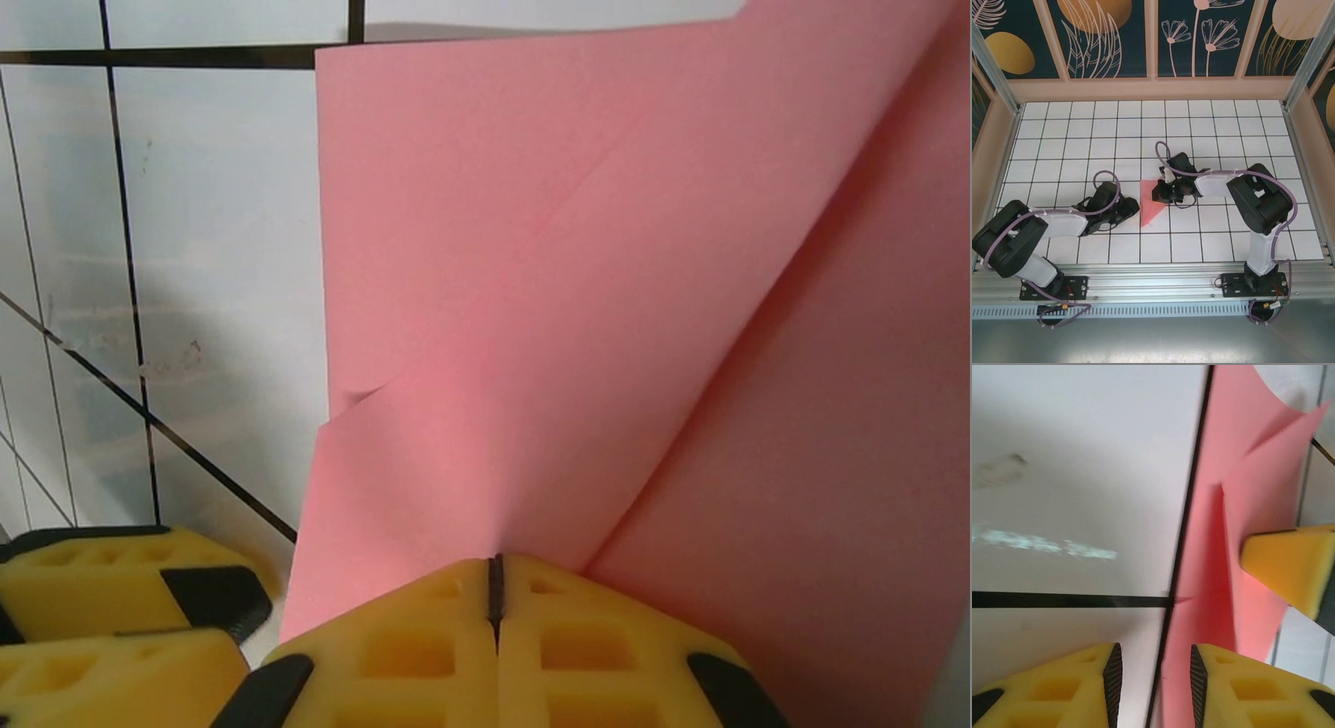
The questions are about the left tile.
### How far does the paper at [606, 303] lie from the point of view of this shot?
About 0.073 metres.

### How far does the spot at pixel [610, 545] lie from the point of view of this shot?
About 0.081 metres.

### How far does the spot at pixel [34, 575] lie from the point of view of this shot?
About 0.139 metres.

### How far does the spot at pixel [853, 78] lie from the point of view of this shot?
About 0.052 metres.

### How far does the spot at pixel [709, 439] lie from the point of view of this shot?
About 0.068 metres.

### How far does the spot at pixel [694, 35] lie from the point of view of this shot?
About 0.060 metres.

